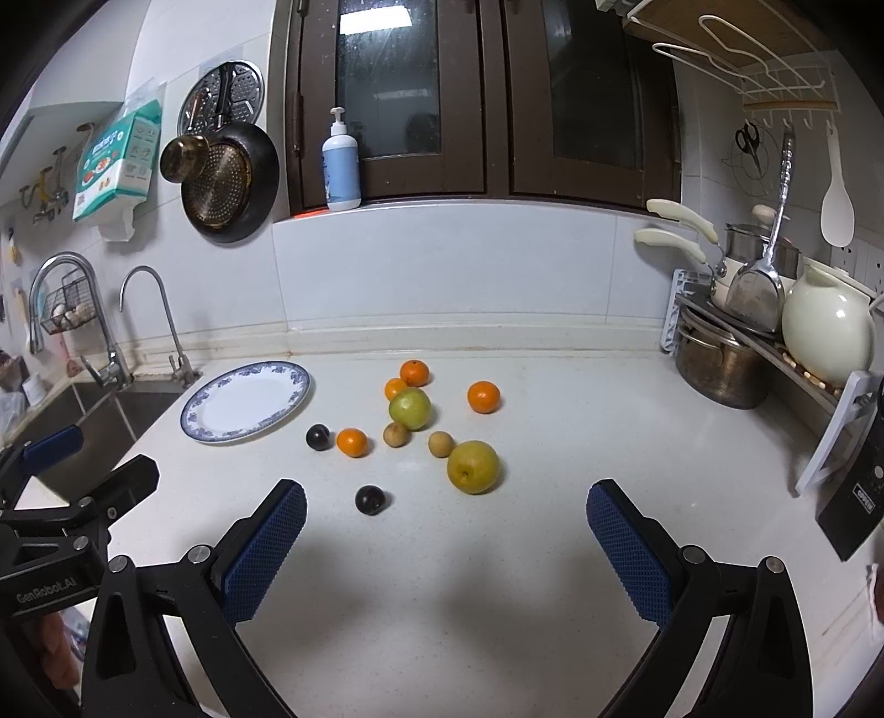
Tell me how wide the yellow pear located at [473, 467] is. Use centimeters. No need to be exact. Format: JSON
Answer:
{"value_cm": 5}
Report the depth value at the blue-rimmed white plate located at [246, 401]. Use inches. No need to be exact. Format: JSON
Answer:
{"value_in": 18}
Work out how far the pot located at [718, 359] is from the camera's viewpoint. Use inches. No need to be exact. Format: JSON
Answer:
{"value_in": 15}
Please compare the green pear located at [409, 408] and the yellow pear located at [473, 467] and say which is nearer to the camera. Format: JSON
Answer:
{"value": "yellow pear"}
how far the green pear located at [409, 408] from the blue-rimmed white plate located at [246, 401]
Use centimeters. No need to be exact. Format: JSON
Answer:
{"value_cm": 27}
